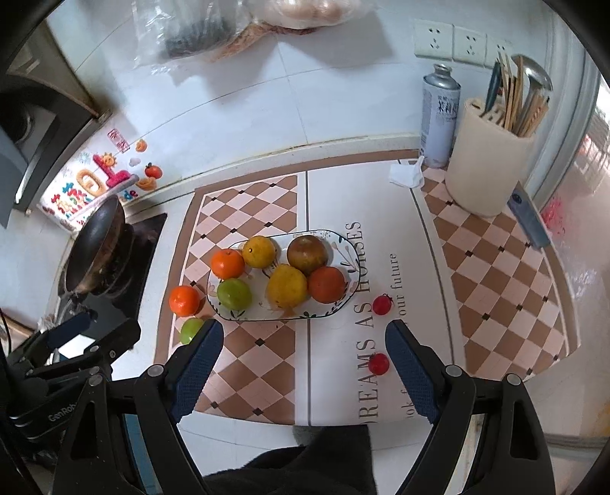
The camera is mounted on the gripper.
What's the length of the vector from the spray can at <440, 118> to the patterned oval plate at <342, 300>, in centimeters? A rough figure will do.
Approximately 40 centimeters
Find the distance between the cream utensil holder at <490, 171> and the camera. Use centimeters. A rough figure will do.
Approximately 29 centimeters
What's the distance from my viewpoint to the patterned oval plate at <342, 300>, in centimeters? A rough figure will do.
Approximately 35 centimeters
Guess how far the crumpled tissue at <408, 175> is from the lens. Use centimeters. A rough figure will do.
Approximately 45 centimeters
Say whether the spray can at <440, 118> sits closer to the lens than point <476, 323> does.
No
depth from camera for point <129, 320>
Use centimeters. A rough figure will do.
Approximately 13 centimeters
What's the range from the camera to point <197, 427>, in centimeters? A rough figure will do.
Approximately 98 centimeters
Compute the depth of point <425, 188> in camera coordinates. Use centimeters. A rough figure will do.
Approximately 44 centimeters
